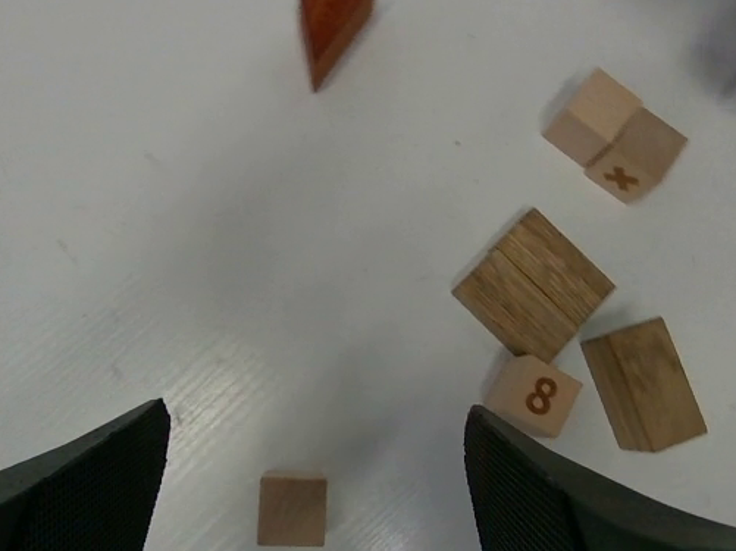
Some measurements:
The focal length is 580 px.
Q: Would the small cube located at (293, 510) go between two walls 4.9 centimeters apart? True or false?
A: true
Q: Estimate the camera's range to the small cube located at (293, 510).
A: 0.256 meters
